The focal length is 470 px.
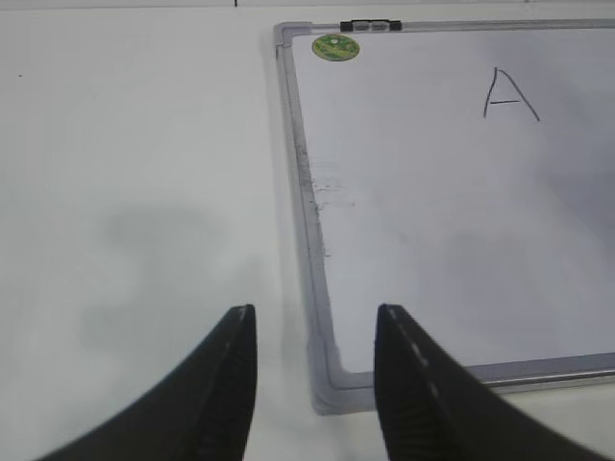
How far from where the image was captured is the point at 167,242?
1.236 feet

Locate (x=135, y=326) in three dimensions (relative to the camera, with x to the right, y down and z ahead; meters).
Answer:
(-0.121, 0.078, 0.332)

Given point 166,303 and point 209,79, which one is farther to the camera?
point 209,79

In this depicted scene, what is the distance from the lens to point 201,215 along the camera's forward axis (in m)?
0.395

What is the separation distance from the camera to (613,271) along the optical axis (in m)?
0.369

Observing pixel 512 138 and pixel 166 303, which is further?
pixel 512 138

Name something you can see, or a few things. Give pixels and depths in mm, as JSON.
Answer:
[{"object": "blackboard", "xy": [431, 239], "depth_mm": 379}]

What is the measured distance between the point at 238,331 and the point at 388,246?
0.930 feet

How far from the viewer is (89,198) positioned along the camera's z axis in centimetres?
40.1

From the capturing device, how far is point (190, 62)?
20.68 inches

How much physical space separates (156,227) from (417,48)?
35.7 centimetres

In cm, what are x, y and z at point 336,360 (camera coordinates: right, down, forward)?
(1.9, 9.6, 31.0)

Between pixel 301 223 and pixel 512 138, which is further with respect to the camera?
pixel 512 138

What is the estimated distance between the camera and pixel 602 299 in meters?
0.352

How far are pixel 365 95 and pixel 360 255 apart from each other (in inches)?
7.79

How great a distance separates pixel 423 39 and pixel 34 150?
42.8cm

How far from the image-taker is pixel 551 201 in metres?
0.410

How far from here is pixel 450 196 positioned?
40.8 centimetres
